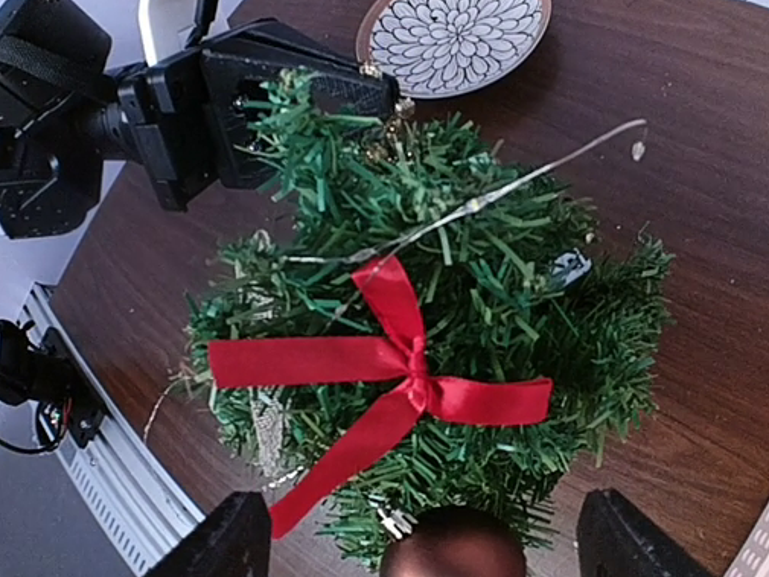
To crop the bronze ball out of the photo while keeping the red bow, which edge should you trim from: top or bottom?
bottom
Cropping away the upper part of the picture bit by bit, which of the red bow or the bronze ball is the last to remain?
the bronze ball
